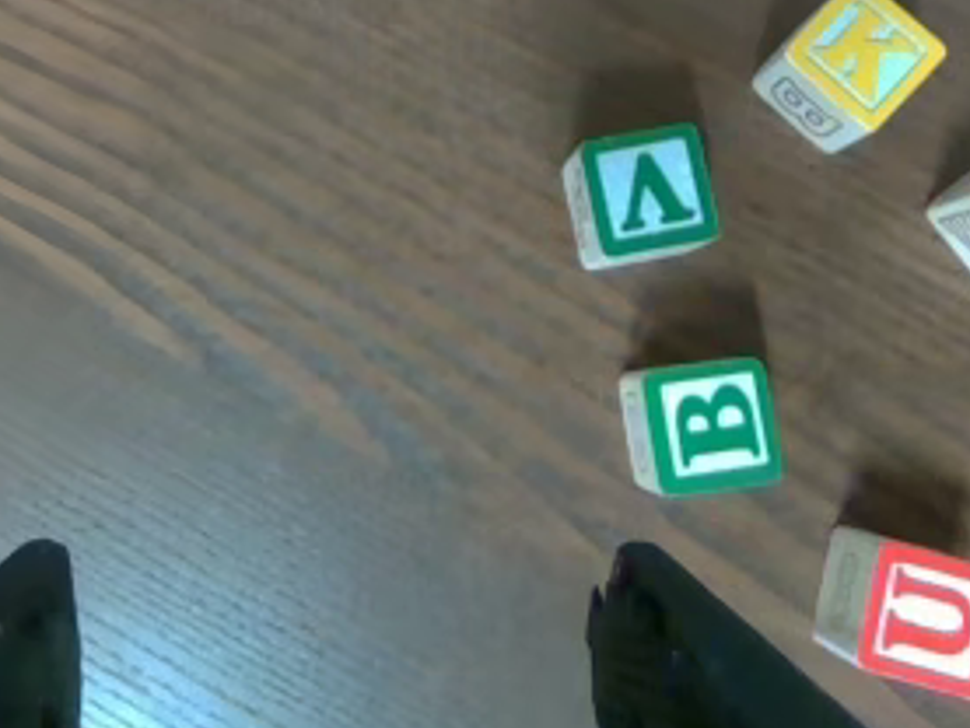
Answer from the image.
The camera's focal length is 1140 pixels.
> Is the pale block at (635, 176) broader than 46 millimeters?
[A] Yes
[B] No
[B]
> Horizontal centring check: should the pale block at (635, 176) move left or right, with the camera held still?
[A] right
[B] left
[B]
